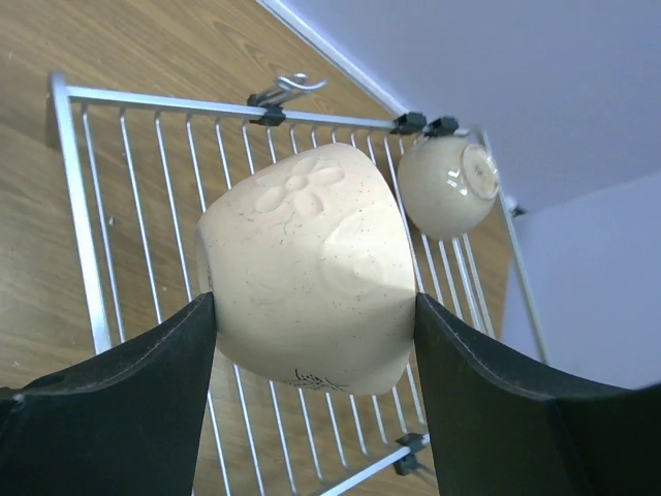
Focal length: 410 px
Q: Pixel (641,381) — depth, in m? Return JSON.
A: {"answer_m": 0.440}
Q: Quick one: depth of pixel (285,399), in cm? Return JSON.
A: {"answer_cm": 35.7}
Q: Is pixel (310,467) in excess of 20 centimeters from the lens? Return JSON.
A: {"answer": true}
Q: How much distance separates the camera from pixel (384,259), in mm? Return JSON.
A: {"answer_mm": 132}
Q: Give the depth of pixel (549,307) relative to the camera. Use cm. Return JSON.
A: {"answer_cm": 56.5}
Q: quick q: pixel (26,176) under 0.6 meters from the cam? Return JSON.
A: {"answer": true}
